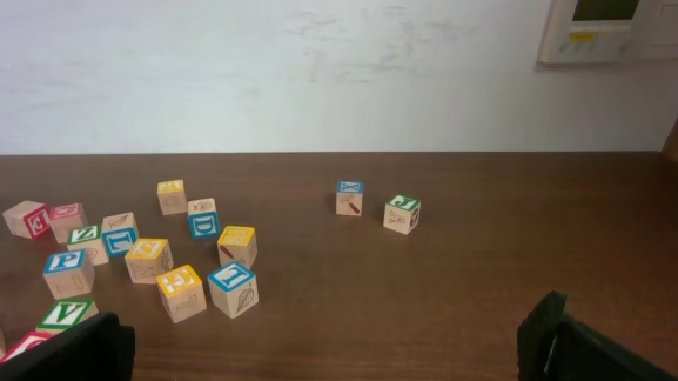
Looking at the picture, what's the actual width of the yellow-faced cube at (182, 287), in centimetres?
roughly 3.4cm
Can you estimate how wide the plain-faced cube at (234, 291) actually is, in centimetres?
roughly 4.1cm
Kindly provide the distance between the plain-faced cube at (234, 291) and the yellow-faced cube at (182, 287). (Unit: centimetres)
roughly 4.3cm
